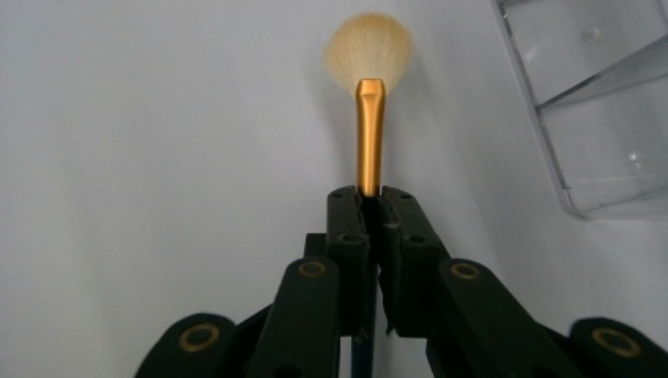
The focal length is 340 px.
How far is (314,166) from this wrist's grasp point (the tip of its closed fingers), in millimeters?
24

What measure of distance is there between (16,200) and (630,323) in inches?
8.84

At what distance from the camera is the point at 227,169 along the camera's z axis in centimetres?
12.4

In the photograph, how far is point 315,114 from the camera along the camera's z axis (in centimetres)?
12.5

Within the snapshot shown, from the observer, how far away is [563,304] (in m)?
0.120

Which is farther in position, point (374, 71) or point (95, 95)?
point (95, 95)

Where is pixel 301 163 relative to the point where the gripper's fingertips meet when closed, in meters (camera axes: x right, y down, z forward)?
(-0.020, -0.016, 0.011)

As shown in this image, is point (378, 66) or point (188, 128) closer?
point (378, 66)

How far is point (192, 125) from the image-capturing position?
0.125 meters

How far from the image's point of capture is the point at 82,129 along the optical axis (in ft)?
0.413

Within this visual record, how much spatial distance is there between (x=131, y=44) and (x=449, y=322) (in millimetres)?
142

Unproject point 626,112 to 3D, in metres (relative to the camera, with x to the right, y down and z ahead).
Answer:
(0.106, -0.028, 0.123)

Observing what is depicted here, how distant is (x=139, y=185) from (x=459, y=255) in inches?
4.63

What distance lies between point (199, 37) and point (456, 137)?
0.102 m

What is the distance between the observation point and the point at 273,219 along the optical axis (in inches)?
4.81

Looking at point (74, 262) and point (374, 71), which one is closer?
point (374, 71)

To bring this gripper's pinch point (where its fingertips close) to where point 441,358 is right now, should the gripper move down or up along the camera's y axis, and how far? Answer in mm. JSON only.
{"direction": "down", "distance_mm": 26}

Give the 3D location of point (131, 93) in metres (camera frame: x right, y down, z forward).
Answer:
(-0.075, -0.036, 0.127)

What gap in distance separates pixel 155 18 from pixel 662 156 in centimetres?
19.3

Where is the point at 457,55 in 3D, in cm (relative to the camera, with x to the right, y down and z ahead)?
(4.6, -4.9, 12.6)

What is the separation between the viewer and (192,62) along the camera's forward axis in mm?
127

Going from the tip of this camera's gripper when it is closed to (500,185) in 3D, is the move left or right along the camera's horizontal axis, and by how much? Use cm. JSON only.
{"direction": "right", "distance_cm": 5.1}

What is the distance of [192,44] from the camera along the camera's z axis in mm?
128

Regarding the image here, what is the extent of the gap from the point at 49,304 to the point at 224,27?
119 millimetres

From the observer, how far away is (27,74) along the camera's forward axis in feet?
0.421
